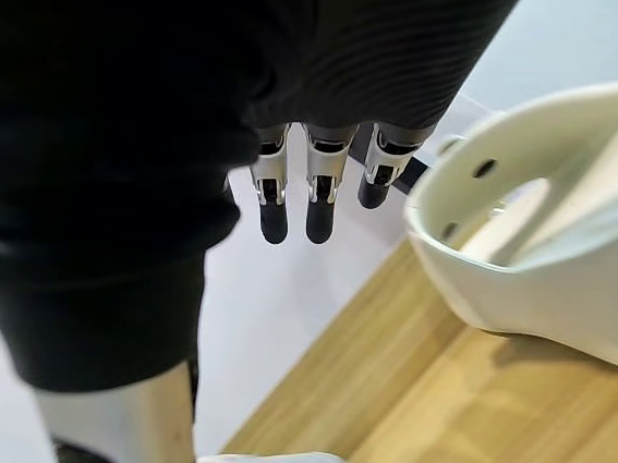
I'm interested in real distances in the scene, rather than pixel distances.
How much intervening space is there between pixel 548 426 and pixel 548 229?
6.5 cm

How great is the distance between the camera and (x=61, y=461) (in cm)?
5.2

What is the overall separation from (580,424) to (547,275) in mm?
39

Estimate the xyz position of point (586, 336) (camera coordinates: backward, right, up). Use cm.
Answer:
(-8.6, 7.4, -2.8)

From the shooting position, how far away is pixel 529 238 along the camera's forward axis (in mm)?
130

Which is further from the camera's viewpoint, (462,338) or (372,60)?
(462,338)

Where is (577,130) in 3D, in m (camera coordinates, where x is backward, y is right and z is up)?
(-0.107, 0.085, 0.032)

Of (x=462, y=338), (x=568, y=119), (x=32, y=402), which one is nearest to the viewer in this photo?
(x=568, y=119)

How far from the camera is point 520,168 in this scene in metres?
0.133

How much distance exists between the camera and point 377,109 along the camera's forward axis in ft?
0.243

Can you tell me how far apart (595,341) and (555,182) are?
6.2 centimetres

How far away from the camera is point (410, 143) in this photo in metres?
0.097

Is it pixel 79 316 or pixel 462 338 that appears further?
pixel 462 338

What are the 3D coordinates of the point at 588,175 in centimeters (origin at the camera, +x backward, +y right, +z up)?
(-10.5, 8.7, 1.7)

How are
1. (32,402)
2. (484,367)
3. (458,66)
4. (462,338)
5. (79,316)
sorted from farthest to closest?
(32,402) > (462,338) > (484,367) > (458,66) > (79,316)

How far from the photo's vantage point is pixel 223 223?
5.6 cm

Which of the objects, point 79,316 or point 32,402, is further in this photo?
point 32,402

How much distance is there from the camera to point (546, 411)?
0.091 meters

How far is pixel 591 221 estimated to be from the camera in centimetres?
7.7

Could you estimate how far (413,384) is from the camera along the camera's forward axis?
0.713 feet

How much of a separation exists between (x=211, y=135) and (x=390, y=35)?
3.3cm

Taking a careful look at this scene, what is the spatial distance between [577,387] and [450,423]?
0.170ft

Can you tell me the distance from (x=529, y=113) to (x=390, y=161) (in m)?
0.050
